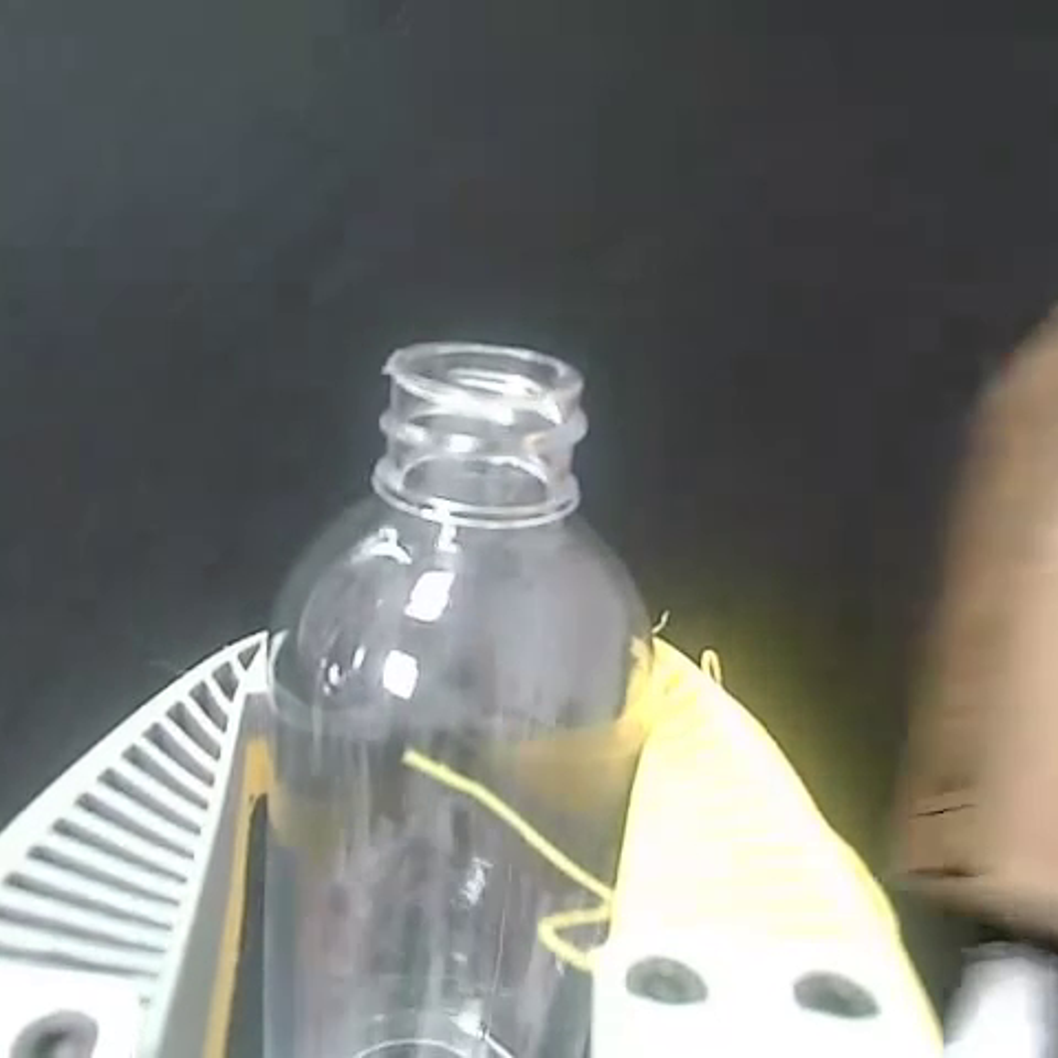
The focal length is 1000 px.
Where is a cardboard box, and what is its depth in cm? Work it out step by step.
Pixel: (1030, 783)
Opposite edges: (1027, 342), (1027, 926)
Size in the image = 926 - 342 = 584 px
Real size ≈ 17.2 cm
Depth = focal length * real size / size in the image = 1000 * 17.2 / 584 = 29.5 cm
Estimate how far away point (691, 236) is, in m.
0.338
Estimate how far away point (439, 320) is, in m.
0.334
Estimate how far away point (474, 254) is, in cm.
34.3
